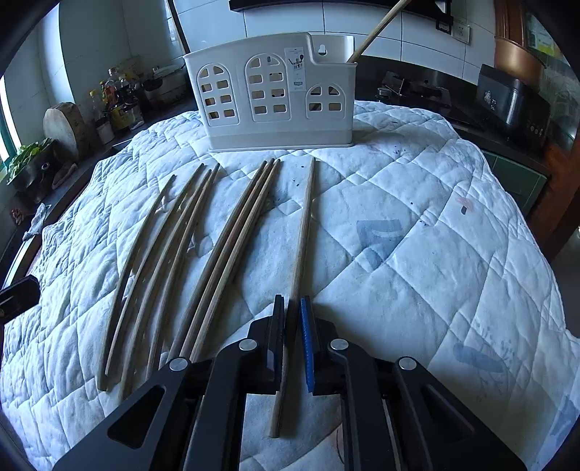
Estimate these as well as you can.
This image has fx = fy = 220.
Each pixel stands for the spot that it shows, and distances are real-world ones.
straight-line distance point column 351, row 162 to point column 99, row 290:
11.1 inches
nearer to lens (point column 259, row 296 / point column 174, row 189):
point column 259, row 296
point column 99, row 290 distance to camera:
5.6 inches
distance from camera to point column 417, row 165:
8.5 inches
